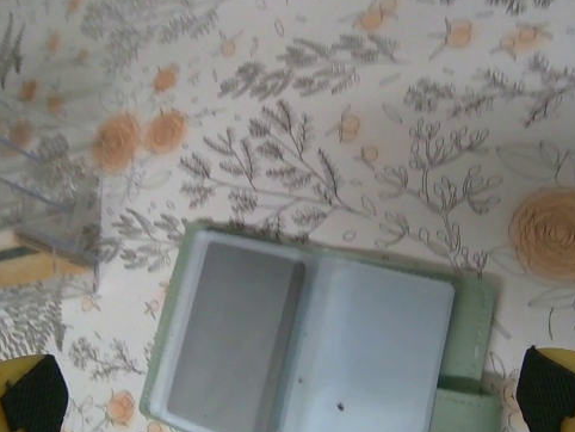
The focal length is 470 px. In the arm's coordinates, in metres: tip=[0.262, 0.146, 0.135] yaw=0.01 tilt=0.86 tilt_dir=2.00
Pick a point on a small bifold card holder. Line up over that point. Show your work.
Small bifold card holder: pixel (327, 364)
Where the gripper would land: (409, 361)
Gap right in the picture ≈ -0.036 m
Gap up in the picture ≈ -0.001 m
Picture right, in the arm's axes = (cos(yaw), sin(yaw)) = (cos(0.01), sin(0.01)) = (1.000, 0.010)
Picture up, in the arm's axes = (-sin(yaw), cos(yaw)) = (-0.010, 1.000)
Move = gap right · picture right + gap up · picture up = -0.036 · (1.000, 0.010) + (-0.001) · (-0.010, 1.000) = (-0.036, -0.001) m
Target = tip + move = (0.262, 0.146) + (-0.036, -0.001) = (0.226, 0.145) m
Length of the move = √((-0.036)² + (-0.001)²) = 0.036 m
Already lined up (within 0.02 m)? 0.036 ≥ 0.02, so no
